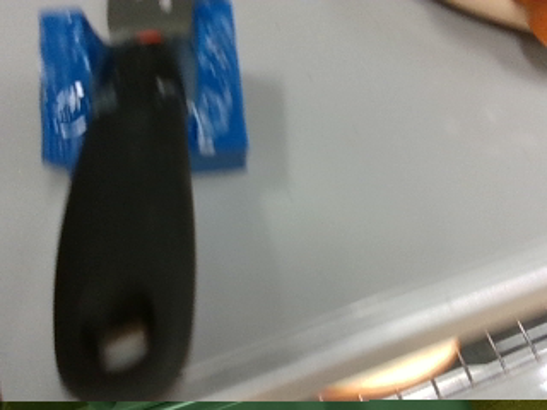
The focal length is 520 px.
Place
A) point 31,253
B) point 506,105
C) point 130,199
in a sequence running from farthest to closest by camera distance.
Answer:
point 506,105 → point 31,253 → point 130,199

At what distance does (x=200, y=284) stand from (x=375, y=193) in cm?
6.1

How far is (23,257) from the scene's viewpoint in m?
0.16

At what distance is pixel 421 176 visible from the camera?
17.0cm

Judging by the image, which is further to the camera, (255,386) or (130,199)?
(255,386)

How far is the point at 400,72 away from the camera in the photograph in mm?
186

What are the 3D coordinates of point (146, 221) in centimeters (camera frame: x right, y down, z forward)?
(-2.5, 0.3, 9.6)

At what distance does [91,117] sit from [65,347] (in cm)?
5.5

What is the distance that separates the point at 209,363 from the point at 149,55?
8.3 centimetres

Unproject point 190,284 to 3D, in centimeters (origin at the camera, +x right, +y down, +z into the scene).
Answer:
(-1.7, 1.4, 9.4)

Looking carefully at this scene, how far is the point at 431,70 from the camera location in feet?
0.61

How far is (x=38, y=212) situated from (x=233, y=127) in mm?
74

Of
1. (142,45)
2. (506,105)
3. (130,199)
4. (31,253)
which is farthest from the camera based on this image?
(506,105)

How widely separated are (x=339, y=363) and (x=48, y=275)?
0.290 feet

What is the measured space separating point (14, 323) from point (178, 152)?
79 mm

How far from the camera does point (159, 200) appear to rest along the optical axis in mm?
99

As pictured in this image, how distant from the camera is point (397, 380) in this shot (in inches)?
9.18

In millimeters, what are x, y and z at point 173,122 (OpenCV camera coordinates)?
(-24, -18, 116)

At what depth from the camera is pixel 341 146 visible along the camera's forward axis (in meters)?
0.17

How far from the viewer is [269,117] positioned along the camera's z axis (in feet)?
0.58

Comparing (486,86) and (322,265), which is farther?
(486,86)

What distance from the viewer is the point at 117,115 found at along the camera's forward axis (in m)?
0.11

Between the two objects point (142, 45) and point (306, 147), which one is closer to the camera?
point (142, 45)
